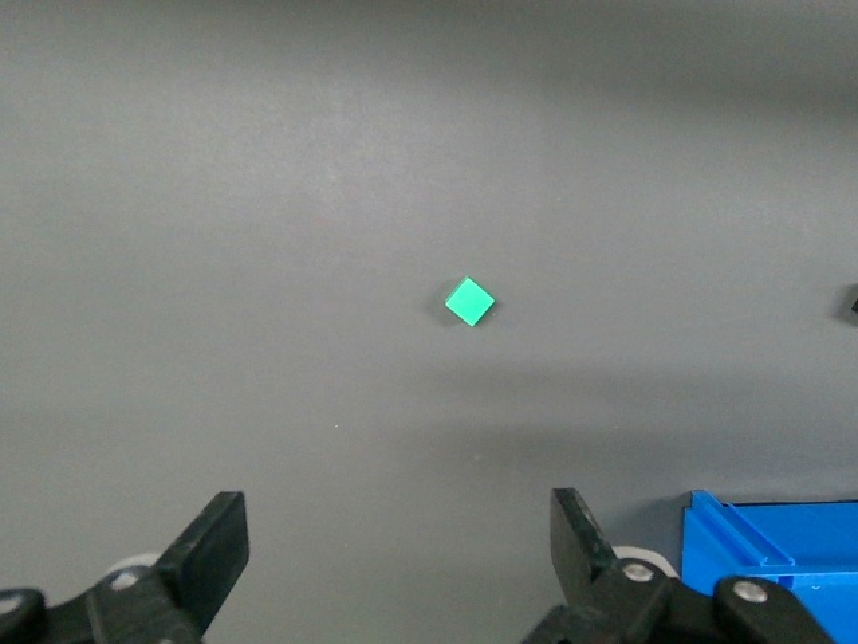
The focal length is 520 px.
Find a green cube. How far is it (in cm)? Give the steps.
Position in the image: (469, 301)
Edges: (454, 289), (483, 313)
Apparent size = √((483 - 454)² + (313 - 289)²) = 38 px
Real size ≈ 3.8 cm
Depth = focal length × real size / apparent size = 520 × 3.8 / 38 = 52.0 cm
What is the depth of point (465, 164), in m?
0.526
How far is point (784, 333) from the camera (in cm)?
55.7
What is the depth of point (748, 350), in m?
0.558
